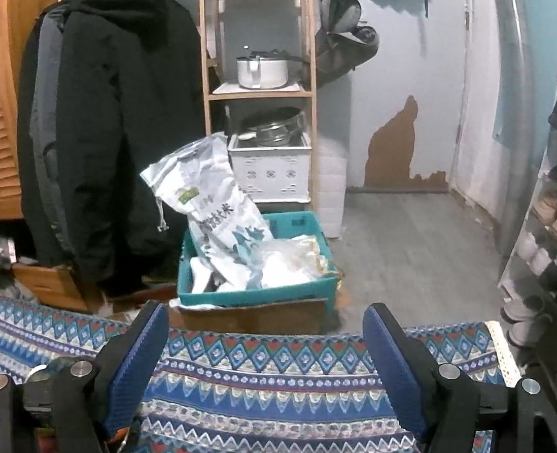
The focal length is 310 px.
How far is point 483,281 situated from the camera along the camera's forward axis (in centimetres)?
112.0

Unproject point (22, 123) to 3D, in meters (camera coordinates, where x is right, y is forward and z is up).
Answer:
(-0.647, 0.563, 0.264)

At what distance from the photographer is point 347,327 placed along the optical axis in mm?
980

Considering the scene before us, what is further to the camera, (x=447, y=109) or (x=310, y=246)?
(x=447, y=109)

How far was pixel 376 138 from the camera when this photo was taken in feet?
5.322

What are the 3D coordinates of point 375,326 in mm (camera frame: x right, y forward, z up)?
(34, 102, -35)

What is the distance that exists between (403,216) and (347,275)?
0.589 m

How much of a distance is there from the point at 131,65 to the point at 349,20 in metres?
0.591

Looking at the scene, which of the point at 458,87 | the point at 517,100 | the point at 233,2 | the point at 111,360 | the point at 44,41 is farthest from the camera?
the point at 458,87

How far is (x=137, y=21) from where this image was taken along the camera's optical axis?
60.2cm

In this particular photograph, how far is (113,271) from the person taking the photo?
0.733 m

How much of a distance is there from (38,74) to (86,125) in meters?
0.220

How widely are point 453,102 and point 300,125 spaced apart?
1165 millimetres

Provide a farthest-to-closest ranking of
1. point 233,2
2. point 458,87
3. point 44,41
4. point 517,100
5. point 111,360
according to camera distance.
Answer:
point 458,87
point 517,100
point 233,2
point 44,41
point 111,360

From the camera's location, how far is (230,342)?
48.9cm

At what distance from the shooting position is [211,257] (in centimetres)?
70.3

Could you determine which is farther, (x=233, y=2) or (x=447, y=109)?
(x=447, y=109)

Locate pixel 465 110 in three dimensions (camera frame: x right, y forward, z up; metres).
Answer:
(1.092, 1.490, 0.663)

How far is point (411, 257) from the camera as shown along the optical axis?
127.6cm

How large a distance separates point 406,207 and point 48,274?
171.5 centimetres

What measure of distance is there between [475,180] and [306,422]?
5.587 feet

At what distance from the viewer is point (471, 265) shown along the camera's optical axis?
3.957 ft

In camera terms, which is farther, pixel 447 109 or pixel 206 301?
pixel 447 109
